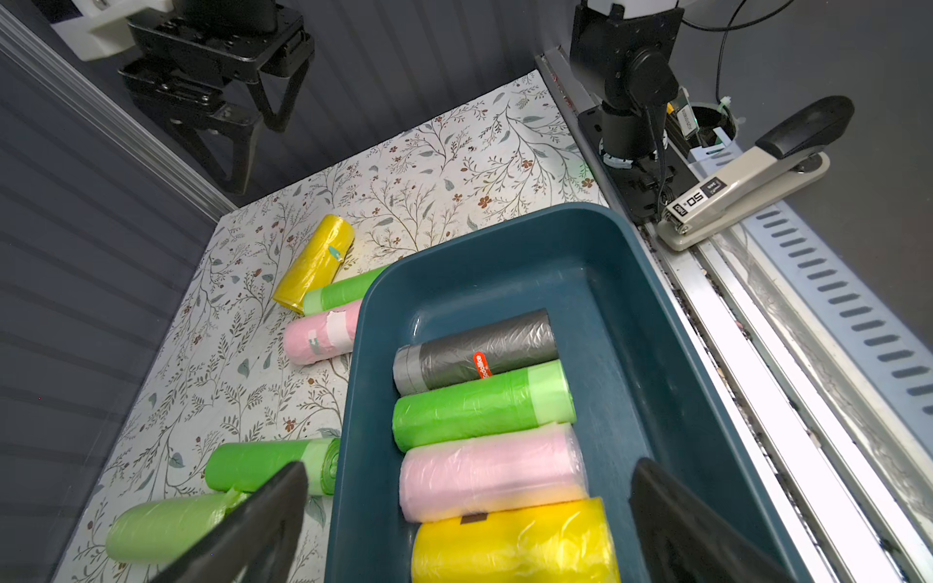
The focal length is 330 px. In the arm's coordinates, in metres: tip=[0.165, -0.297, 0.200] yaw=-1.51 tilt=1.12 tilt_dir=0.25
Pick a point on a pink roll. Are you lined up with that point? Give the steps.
Pink roll: pixel (523, 468)
Going straight down, the gripper lands at: (552, 508)
Error right in the picture ~ -0.013 m
Error up in the picture ~ 0.021 m
Picture right, in the arm's axes = (cos(yaw), sin(yaw)) = (cos(-1.51), sin(-1.51)) = (0.061, -0.998)
Picture up, in the arm's axes = (-sin(yaw), cos(yaw)) = (0.998, 0.061)
Move = error right * picture right + error up * picture up = -0.013 * (0.061, -0.998) + 0.021 * (0.998, 0.061) = (0.020, 0.014) m
Target = tip + move = (0.165, -0.297) + (0.020, 0.014) = (0.185, -0.283) m
Length of the move = sqrt(0.020**2 + 0.014**2) = 0.024 m
Lined up (within 0.02 m)? 0.024 >= 0.02, so no
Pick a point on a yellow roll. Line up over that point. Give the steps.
Yellow roll: pixel (549, 543)
Going straight down, the gripper lands at: (552, 508)
Error right in the picture ~ -0.003 m
Error up in the picture ~ -0.016 m
Picture right, in the arm's axes = (cos(yaw), sin(yaw)) = (cos(-1.51), sin(-1.51)) = (0.061, -0.998)
Picture up, in the arm's axes = (-sin(yaw), cos(yaw)) = (0.998, 0.061)
Move = error right * picture right + error up * picture up = -0.003 * (0.061, -0.998) + (-0.016) * (0.998, 0.061) = (-0.016, 0.002) m
Target = tip + move = (0.165, -0.297) + (-0.016, 0.002) = (0.149, -0.295) m
Length of the move = sqrt((-0.016)**2 + 0.002**2) = 0.016 m
Lined up before the move (within 0.02 m)? 0.016 < 0.02, so yes
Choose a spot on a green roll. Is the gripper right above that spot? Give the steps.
Green roll: pixel (520, 399)
Going straight down, the gripper lands at: (552, 508)
Error right in the picture ~ -0.013 m
Error up in the picture ~ 0.065 m
Picture right, in the arm's axes = (cos(yaw), sin(yaw)) = (cos(-1.51), sin(-1.51)) = (0.061, -0.998)
Picture up, in the arm's axes = (-sin(yaw), cos(yaw)) = (0.998, 0.061)
Move = error right * picture right + error up * picture up = -0.013 * (0.061, -0.998) + 0.065 * (0.998, 0.061) = (0.064, 0.017) m
Target = tip + move = (0.165, -0.297) + (0.064, 0.017) = (0.229, -0.280) m
Length of the move = sqrt(0.064**2 + 0.017**2) = 0.066 m
Lined up (within 0.02 m)? 0.066 >= 0.02, so no
